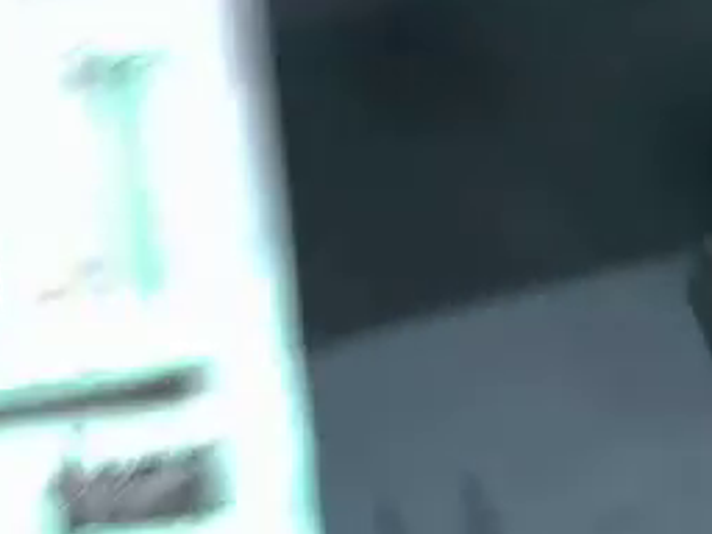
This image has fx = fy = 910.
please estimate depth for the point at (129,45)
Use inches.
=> Its depth is about 9.2 in.
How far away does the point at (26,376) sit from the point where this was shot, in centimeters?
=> Estimated at 22.2 cm.
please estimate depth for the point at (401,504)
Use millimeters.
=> 258 mm from the camera.
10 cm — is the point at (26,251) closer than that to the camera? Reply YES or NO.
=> NO
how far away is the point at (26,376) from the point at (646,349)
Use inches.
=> About 6.9 in.
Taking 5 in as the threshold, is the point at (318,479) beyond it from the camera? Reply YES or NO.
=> YES
